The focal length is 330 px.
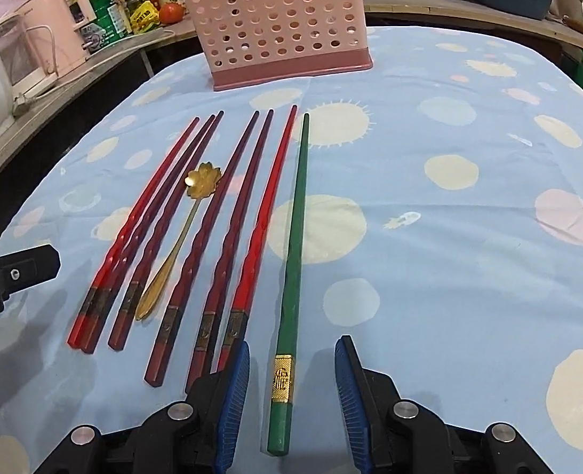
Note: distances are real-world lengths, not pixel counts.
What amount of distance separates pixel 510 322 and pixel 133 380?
0.17 m

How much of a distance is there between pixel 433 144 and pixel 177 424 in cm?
21.6

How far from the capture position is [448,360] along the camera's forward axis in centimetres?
11.3

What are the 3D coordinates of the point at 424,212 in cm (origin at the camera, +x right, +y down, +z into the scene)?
(7.1, -1.4, 16.8)

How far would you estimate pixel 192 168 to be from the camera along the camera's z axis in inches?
9.51

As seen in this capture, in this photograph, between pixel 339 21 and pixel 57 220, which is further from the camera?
pixel 339 21

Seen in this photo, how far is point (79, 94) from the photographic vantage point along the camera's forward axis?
444 mm

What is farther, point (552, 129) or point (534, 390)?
point (552, 129)

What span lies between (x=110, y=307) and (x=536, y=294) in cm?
22.1

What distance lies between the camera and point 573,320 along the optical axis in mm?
106

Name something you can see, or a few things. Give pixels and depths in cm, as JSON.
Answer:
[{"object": "counter bottles", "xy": [140, 12], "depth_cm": 80.4}]

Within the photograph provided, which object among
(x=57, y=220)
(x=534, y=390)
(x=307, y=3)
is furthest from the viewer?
(x=307, y=3)

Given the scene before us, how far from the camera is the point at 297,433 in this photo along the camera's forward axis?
0.11 meters

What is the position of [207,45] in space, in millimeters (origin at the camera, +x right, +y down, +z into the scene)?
(-94, -218, 321)

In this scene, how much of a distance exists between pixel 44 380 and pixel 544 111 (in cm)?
43.6

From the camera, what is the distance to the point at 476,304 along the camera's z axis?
0.13 meters

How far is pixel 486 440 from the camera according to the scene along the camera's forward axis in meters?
0.06

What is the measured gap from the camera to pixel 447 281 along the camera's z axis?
0.14 metres
